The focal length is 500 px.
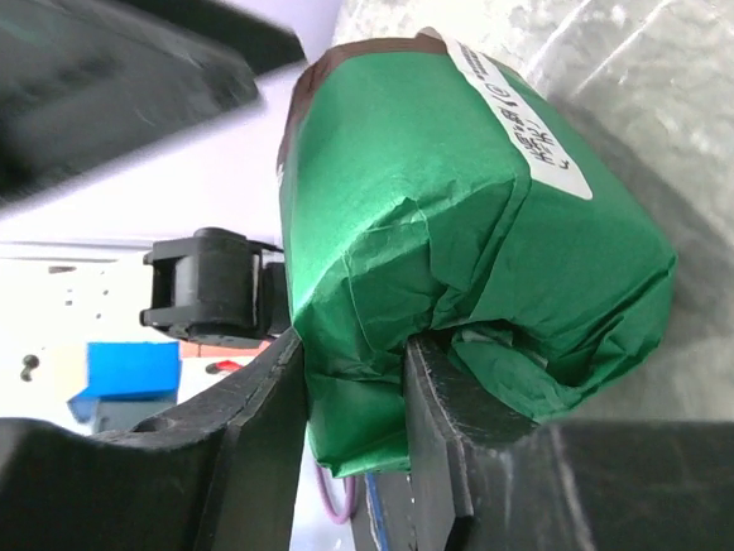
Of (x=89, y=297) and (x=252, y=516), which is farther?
(x=89, y=297)

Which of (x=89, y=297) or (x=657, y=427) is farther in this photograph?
(x=89, y=297)

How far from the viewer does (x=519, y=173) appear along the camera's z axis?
0.109 metres

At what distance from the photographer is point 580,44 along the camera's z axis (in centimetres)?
18.6

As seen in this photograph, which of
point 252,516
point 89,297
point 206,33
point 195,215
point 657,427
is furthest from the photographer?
point 195,215

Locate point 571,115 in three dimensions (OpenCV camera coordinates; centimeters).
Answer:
(7.9, -6.2, 19.0)

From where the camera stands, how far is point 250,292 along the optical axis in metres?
0.385

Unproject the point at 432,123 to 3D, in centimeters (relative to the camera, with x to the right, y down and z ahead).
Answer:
(1.7, -3.9, 12.8)

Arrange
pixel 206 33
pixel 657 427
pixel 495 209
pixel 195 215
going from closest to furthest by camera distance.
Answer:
1. pixel 657 427
2. pixel 495 209
3. pixel 206 33
4. pixel 195 215

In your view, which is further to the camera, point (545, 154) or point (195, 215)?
point (195, 215)

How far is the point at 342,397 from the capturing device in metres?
0.131

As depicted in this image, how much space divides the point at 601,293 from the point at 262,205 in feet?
2.130

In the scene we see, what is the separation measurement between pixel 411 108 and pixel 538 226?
49 millimetres

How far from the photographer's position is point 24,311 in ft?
1.236

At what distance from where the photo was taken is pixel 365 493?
1.213ft

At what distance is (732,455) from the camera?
0.032 m

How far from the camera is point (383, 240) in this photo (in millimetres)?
110

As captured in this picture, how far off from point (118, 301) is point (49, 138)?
0.272 meters

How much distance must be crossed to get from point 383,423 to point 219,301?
0.260 meters

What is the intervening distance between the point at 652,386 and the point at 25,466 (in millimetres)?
165

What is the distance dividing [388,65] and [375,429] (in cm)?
10.9

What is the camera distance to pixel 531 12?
0.214 meters

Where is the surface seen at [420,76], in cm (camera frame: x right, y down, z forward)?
(1.6, -5.9, 14.7)
